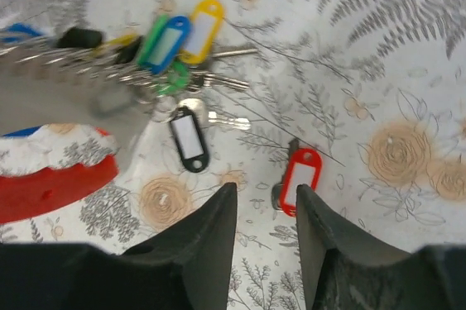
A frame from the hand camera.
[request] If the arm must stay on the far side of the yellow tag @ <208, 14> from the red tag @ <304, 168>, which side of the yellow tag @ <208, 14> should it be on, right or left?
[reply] Left
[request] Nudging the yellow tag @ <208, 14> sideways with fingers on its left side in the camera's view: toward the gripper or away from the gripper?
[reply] Toward the gripper
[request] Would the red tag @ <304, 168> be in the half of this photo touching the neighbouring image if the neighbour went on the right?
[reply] Yes
